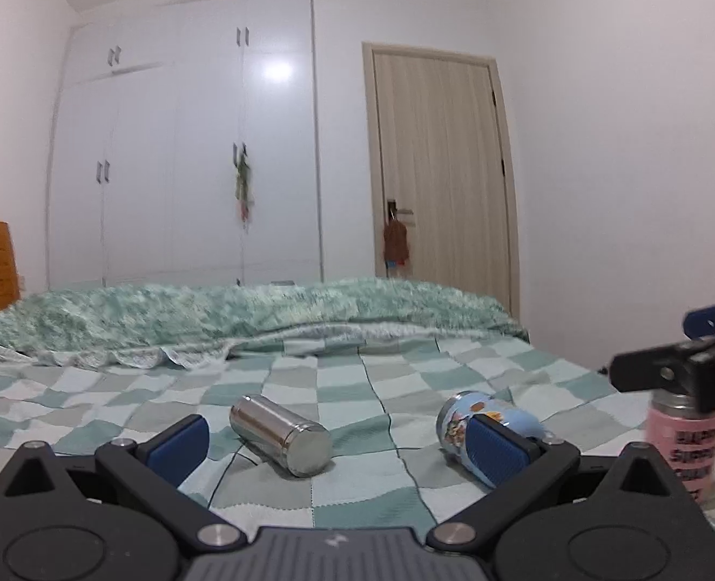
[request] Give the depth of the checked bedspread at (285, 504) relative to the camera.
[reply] ~0.34 m.
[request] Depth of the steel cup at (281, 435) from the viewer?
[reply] ~0.42 m.
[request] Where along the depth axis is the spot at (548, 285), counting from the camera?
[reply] ~2.21 m.
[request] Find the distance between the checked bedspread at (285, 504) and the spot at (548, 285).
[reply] ~2.23 m.
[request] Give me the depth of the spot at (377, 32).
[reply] ~2.26 m.
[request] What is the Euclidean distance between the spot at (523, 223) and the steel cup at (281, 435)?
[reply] ~2.39 m.
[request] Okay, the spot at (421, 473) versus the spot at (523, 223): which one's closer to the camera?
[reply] The spot at (421, 473).
